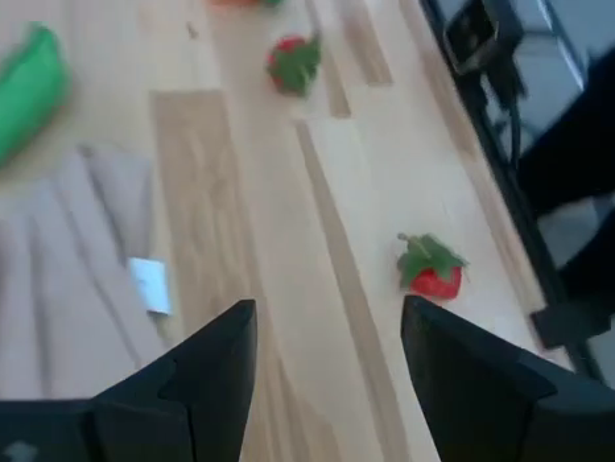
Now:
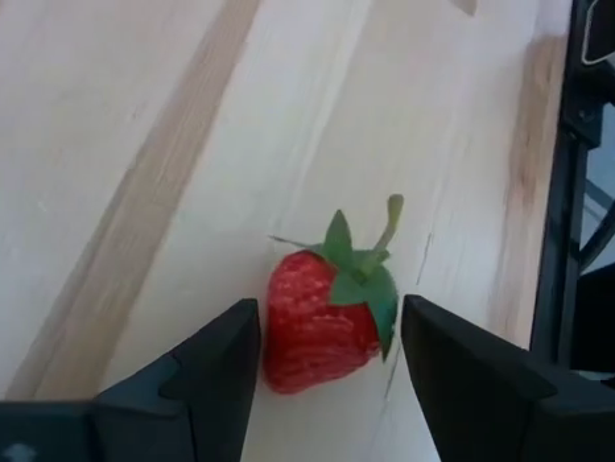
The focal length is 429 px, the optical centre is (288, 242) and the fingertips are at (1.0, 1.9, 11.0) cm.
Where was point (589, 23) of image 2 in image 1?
[448, 43]
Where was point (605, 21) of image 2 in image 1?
[457, 45]
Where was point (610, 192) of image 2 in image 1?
[506, 120]
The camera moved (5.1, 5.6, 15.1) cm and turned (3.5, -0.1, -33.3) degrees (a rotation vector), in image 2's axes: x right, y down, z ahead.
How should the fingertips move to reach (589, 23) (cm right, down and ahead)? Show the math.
Same point in image 1: (448, 43)
Lens distortion: small
Without the rotation = (448, 43) rotated by (-3.5, 0.1, 33.3) degrees = (520, 190)
Parallax in y = 190 - 23 = 167 px
Pixels from centre = 190 - 242 = -52 px
Depth = (focal length × move down - pixels from centre × move ahead) / parallax = (429 × 5.6 - (-52) × 15.1) / 167 = (2402.4 - (-785.2)) / 167 = 3187.6 / 167 = 19.1 cm
Right of the camera ≈ 13.6 cm
Down from the camera ≈ -9.9 cm
From the fingertips = (right, down, depth) - fingertips = (13.6, -9.9, 19.1) - (1.0, 1.9, 11.0) = (12.6, -11.8, 8.1) cm
If I closed now, would that point be between the fingertips? no
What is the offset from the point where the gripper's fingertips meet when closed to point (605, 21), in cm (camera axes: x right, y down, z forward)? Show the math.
Same point in image 1: (457, 45)
Lens distortion: small
Without the rotation = (457, 45) rotated by (-3.5, 0.1, 33.3) degrees = (527, 196)
Parallax in y = 196 - 21 = 175 px
Pixels from centre = 196 - 242 = -46 px
Depth = (focal length × move down - pixels from centre × move ahead) / parallax = (429 × 5.6 - (-46) × 15.1) / 175 = (2402.4 - (-694.6)) / 175 = 3097 / 175 = 17.7 cm
Right of the camera ≈ 13.3 cm
Down from the camera ≈ -9.2 cm
From the fingertips = (right, down, depth) - fingertips = (13.3, -9.2, 17.7) - (1.0, 1.9, 11.0) = (12.3, -11.1, 6.7) cm
If I closed now, would that point be between the fingertips? no
